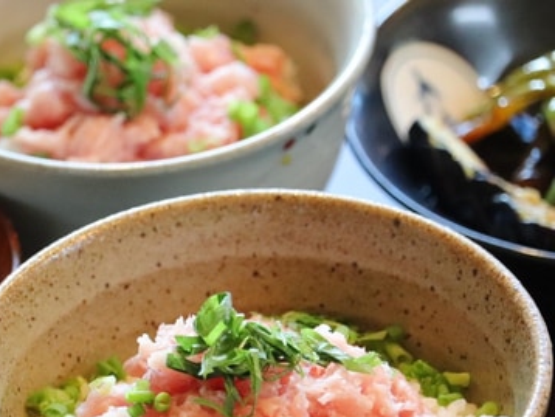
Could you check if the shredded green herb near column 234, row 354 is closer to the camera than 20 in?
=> yes
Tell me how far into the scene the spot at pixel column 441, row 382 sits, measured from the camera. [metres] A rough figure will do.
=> The depth is 0.43 m.
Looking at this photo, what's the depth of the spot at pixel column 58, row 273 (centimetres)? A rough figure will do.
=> About 43 cm from the camera.
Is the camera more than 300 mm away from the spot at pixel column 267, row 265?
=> yes
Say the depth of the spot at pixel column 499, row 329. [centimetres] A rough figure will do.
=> Roughly 41 cm from the viewpoint.
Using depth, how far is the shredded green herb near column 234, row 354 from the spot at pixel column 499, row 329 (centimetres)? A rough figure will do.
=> I get 7 cm.
